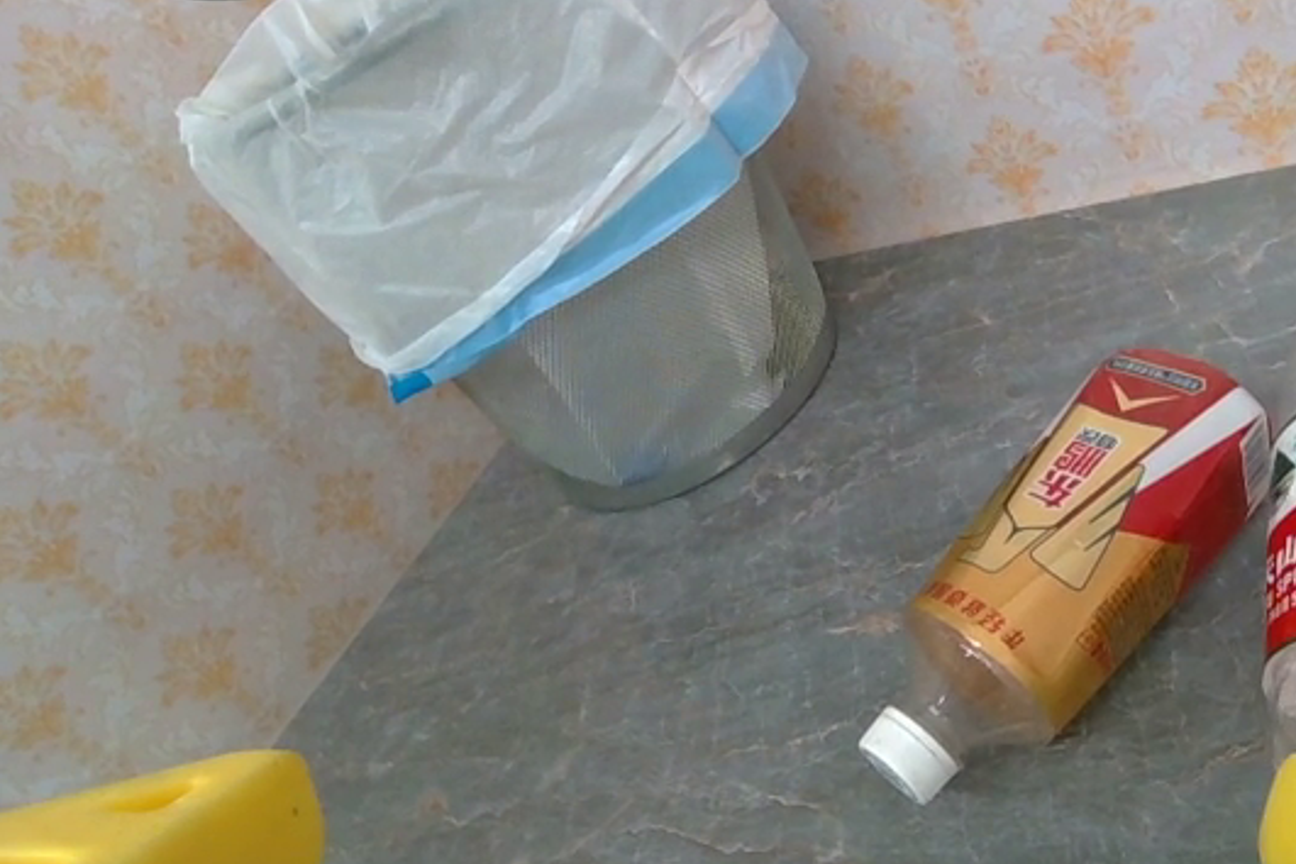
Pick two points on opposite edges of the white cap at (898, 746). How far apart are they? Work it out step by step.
Real size ≈ 2.9 cm
Edge pixels: (873, 726), (944, 785)
Size in pixels = √((944 − 873)² + (785 − 726)²) = 92 px
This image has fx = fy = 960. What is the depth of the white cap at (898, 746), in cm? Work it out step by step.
Distance = focal length × real size ÷ size in pixels = 960 × 2.9 ÷ 92 = 30.3 cm
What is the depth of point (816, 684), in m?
0.402
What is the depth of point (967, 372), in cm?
51.2
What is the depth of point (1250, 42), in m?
0.485
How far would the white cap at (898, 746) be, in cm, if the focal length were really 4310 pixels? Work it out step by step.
Distance = focal length × real size ÷ size in pixels = 4310 × 2.9 ÷ 92 = 135.9 cm
